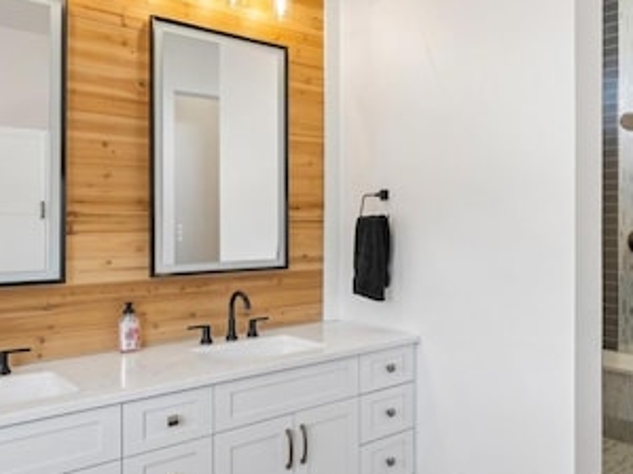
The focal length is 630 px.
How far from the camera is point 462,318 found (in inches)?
96.2

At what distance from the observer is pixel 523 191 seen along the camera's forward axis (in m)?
2.17

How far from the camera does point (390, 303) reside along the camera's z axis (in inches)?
110

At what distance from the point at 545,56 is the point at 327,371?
4.54ft

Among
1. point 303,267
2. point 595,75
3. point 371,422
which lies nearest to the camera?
point 595,75

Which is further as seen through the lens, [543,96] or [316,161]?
[316,161]

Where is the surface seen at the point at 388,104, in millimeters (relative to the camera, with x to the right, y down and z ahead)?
(331, -591, 2770)

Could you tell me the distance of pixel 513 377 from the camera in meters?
2.24

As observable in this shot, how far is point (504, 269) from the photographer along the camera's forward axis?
226 centimetres

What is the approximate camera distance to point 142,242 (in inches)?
100

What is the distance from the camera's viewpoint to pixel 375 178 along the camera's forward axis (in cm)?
286

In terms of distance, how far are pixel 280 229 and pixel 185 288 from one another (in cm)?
49

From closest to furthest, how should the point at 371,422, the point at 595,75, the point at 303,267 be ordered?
the point at 595,75 → the point at 371,422 → the point at 303,267

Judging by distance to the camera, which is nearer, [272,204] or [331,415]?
[331,415]

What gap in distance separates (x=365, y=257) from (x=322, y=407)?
0.70m

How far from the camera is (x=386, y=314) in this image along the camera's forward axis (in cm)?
283

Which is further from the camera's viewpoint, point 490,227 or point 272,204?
point 272,204

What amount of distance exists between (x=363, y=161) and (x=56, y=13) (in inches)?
52.7

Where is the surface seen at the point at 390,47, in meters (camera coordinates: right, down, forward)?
(0.34, -0.84, 2.75)

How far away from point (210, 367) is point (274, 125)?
3.71 feet

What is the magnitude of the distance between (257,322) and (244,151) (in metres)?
0.74

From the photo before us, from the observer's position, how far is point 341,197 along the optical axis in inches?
121

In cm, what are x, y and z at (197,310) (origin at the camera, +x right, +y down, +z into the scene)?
(-46, 30, 271)
